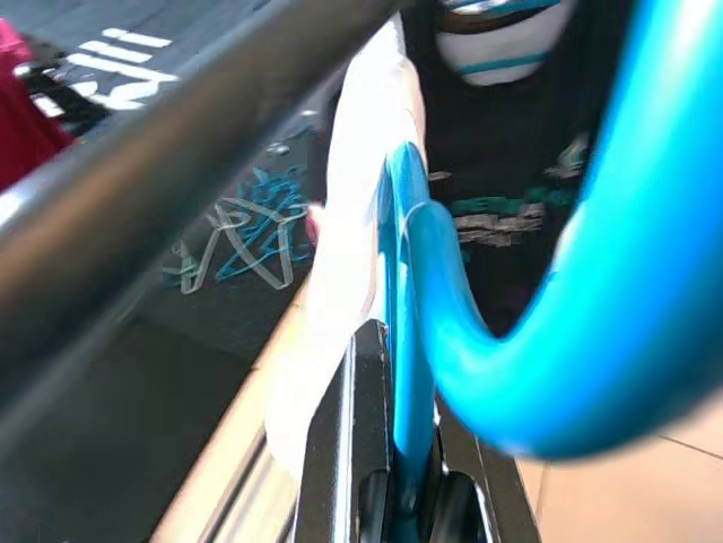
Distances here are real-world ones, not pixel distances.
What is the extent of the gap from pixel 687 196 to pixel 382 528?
0.176ft

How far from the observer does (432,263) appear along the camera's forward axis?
68 mm

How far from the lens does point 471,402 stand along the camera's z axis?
0.180 ft

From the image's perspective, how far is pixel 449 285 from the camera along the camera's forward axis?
6.4cm

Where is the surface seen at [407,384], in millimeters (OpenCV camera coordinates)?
(7, 16, 66)

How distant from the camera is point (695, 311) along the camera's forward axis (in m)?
0.046

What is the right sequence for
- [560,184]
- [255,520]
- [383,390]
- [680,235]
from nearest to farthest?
[680,235]
[383,390]
[560,184]
[255,520]

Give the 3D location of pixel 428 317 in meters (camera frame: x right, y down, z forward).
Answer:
(0.010, 0.006, 0.062)

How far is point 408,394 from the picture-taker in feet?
0.218

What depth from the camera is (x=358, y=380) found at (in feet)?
0.249

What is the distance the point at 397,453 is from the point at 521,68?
0.439 metres

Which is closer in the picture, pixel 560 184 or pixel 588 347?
pixel 588 347

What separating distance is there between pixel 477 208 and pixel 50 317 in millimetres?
517

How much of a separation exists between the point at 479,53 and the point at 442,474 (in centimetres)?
41.8

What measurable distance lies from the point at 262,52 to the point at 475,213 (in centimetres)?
50.3

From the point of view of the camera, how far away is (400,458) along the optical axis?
6.7 cm

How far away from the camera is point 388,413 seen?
7.1 centimetres

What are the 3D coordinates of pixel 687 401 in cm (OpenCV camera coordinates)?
(3.6, 1.4, 4.9)

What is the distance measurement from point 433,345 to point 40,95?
3.697 feet

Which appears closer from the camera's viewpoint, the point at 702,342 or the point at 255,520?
the point at 702,342

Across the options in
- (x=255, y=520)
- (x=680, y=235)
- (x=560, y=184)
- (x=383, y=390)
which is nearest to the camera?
(x=680, y=235)

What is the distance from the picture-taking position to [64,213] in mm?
49

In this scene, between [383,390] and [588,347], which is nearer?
[588,347]
